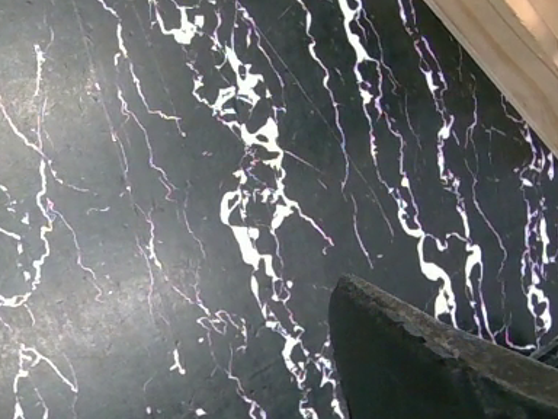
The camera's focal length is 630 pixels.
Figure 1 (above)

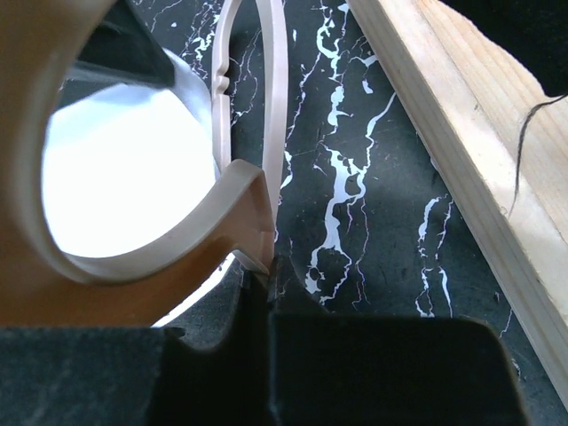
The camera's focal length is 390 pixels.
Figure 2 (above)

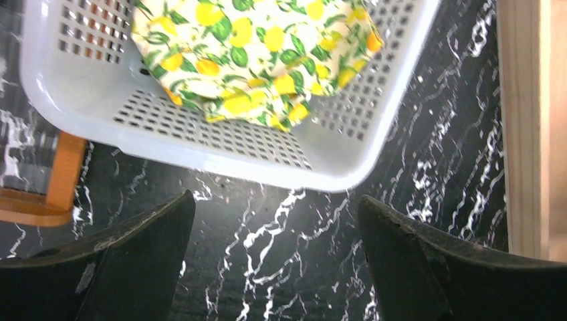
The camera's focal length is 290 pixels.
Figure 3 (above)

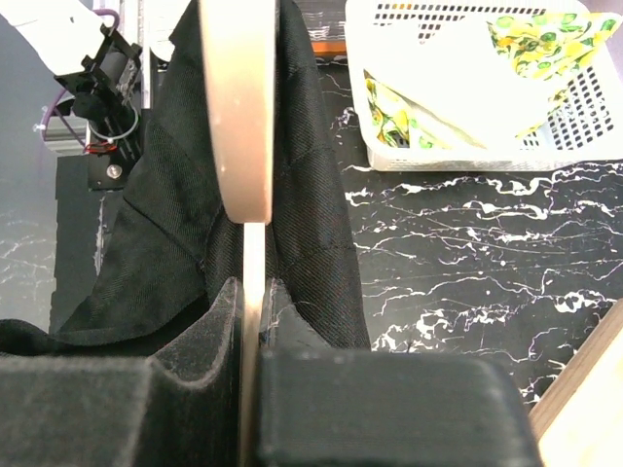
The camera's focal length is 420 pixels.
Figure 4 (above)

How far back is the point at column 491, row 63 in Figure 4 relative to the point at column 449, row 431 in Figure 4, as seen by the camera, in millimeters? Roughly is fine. approx. 584mm
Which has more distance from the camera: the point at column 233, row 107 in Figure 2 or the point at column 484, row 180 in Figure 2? the point at column 233, row 107 in Figure 2
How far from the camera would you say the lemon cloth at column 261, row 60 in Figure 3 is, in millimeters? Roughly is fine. approx. 290mm
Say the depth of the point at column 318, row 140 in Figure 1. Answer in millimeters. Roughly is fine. approx. 429mm
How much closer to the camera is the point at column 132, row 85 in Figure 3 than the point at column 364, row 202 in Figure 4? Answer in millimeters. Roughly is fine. 318mm
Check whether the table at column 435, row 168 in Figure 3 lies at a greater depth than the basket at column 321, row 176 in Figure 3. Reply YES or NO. YES
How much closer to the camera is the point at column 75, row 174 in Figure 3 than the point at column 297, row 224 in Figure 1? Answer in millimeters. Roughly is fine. 148mm
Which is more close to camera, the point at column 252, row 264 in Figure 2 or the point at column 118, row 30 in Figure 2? the point at column 252, row 264 in Figure 2
